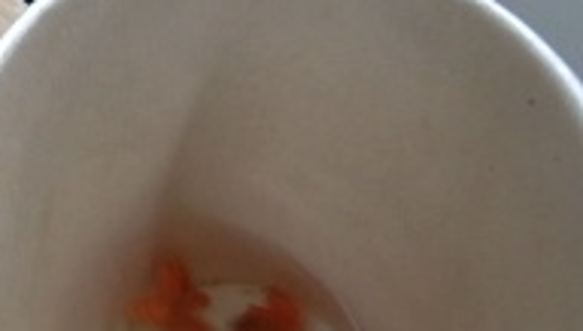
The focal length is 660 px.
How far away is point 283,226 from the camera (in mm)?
151

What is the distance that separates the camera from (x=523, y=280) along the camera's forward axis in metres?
0.092

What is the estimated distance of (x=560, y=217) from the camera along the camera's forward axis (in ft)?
0.284

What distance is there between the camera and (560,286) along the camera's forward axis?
0.085 meters

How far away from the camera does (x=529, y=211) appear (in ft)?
0.302

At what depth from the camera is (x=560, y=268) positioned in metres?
0.086

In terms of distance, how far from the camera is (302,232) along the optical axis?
0.488 ft
